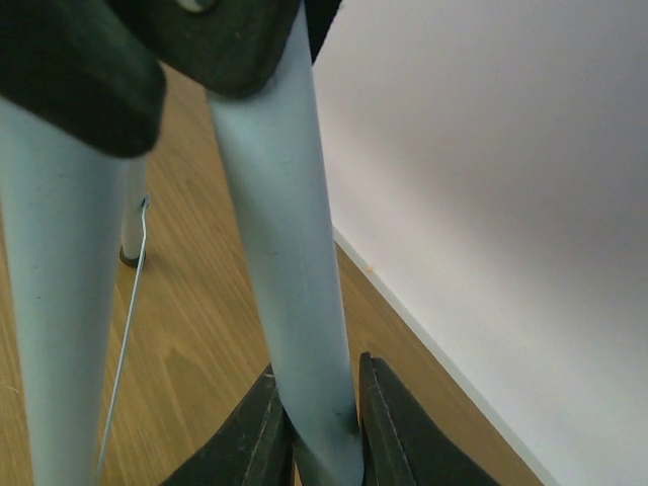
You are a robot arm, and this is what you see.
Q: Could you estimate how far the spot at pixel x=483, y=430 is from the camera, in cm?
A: 35.0
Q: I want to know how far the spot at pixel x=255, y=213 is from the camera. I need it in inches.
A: 2.4
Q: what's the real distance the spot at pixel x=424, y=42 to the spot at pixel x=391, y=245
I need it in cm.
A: 21.5
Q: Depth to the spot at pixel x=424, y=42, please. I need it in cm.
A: 38.9
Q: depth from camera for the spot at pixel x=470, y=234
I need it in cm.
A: 38.7
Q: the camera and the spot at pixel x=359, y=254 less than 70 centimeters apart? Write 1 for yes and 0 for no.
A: 1
